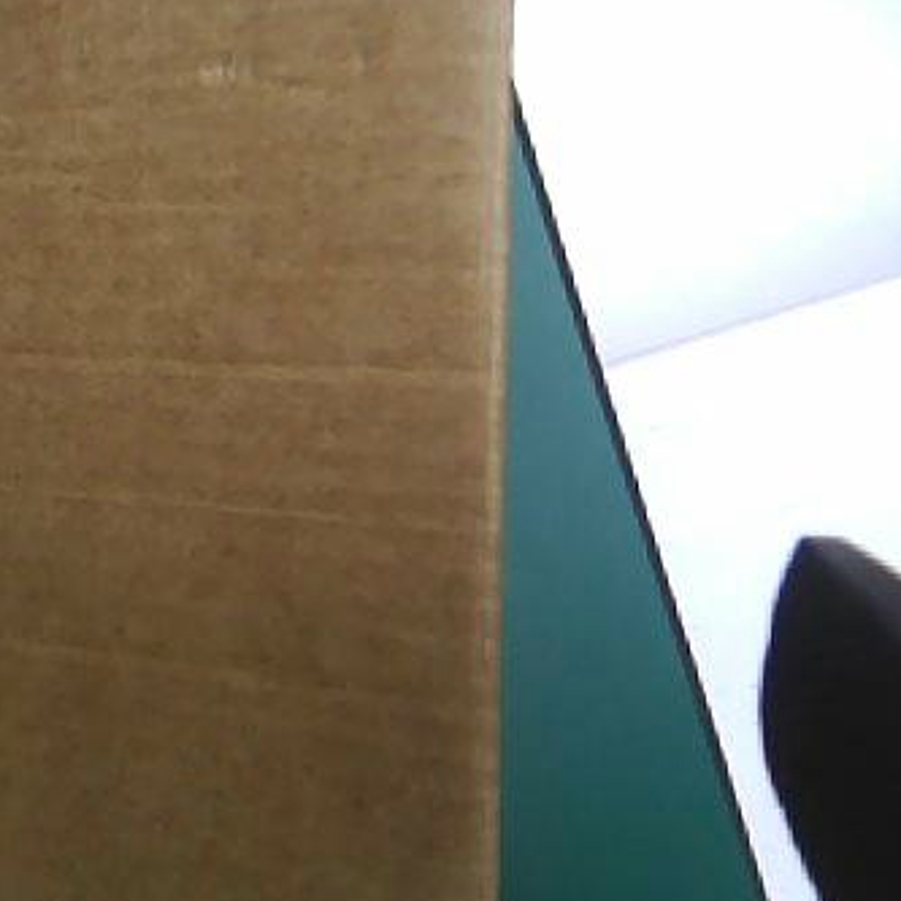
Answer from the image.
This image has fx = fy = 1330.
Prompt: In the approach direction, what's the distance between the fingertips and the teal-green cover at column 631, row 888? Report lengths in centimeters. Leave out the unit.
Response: 9.6

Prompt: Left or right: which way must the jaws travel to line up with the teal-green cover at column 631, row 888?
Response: right

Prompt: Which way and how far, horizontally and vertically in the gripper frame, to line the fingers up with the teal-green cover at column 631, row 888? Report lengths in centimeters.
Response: right by 6.2; down by 12.8

